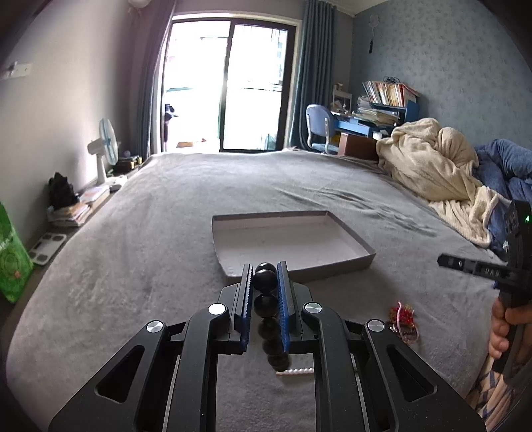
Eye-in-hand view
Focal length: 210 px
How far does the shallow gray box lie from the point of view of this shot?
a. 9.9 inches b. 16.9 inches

b.

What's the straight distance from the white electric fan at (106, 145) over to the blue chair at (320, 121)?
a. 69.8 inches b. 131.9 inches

a.

